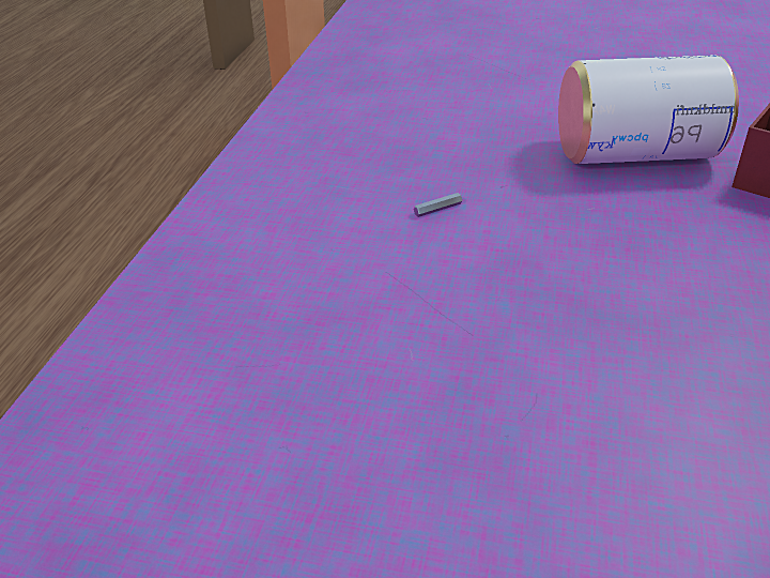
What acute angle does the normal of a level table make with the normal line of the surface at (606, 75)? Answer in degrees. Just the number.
23
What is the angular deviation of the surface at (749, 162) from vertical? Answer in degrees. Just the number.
0
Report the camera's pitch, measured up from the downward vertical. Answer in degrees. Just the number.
53
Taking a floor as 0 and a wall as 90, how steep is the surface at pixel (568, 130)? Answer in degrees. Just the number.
90
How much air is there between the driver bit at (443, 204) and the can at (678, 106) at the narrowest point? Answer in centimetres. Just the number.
9.4
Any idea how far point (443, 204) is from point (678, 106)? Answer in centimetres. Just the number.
17.7
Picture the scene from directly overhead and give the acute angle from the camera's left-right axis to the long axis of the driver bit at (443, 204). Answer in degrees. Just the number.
29
